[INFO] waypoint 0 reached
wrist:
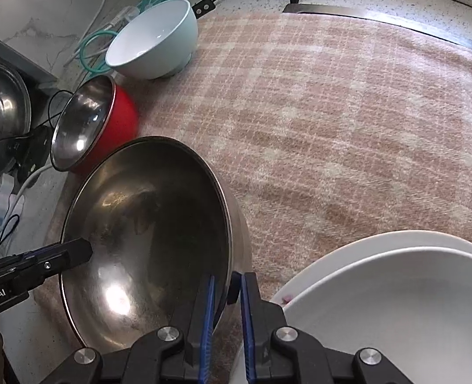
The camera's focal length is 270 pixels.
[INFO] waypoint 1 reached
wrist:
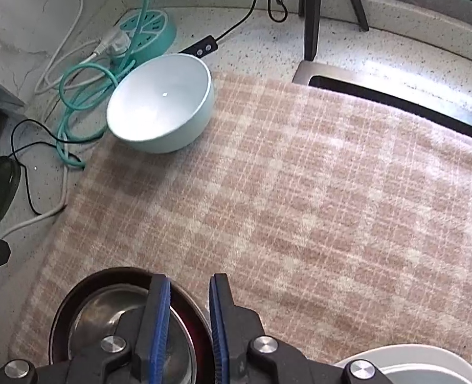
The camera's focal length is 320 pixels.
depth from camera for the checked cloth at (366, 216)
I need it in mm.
Roughly 251 millimeters.
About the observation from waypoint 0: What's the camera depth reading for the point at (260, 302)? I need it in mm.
Roughly 93 millimeters.
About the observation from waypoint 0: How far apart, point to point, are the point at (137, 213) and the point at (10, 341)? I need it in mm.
Roughly 490 millimeters.
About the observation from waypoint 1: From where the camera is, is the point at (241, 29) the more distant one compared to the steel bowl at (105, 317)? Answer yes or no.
Yes.
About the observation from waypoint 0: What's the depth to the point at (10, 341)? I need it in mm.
Roughly 335 millimeters.
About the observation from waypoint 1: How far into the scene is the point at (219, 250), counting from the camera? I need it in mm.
Roughly 272 millimeters.
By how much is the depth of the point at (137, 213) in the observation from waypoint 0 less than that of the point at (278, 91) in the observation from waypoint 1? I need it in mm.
143 millimeters.
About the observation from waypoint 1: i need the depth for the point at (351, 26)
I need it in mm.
Roughly 374 millimeters.
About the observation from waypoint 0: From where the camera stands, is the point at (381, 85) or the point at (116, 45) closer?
The point at (381, 85).
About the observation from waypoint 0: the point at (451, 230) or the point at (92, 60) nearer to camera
The point at (451, 230).
